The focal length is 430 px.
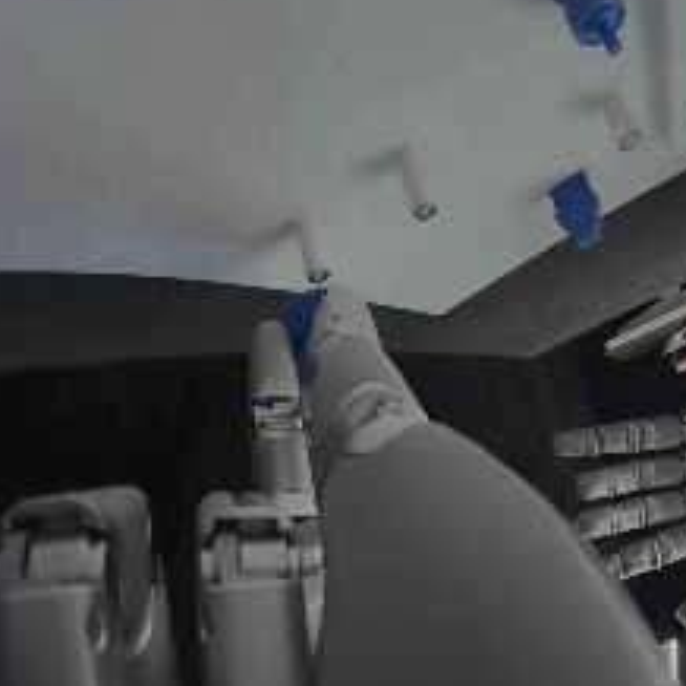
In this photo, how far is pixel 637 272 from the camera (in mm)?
367

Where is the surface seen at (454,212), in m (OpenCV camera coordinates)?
(0.048, -0.047, 0.182)

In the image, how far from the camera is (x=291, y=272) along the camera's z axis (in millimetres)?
182

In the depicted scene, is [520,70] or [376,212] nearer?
[520,70]

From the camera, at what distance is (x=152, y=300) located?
0.159 meters

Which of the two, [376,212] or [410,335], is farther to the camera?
[410,335]

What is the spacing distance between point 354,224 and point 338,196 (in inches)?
0.80

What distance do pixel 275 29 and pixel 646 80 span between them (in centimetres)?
12.8

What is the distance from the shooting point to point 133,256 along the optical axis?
5.25 inches

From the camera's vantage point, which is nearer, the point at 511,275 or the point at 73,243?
the point at 73,243

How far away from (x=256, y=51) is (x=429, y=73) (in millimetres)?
47

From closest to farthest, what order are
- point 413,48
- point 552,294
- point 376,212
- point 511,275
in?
point 413,48 → point 376,212 → point 511,275 → point 552,294

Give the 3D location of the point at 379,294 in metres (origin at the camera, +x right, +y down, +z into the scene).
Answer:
(0.020, -0.022, 0.235)

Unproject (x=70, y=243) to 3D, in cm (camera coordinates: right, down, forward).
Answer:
(-8.1, -2.6, 11.6)

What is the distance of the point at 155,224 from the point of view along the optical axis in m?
0.126

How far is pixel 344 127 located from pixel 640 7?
91 millimetres

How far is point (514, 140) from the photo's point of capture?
0.472 ft

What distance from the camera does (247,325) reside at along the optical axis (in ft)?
0.689

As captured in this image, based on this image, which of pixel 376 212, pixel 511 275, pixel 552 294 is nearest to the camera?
pixel 376 212

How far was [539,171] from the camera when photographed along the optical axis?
16.7 centimetres

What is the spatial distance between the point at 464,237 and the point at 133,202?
150mm

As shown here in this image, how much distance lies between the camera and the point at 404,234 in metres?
0.185
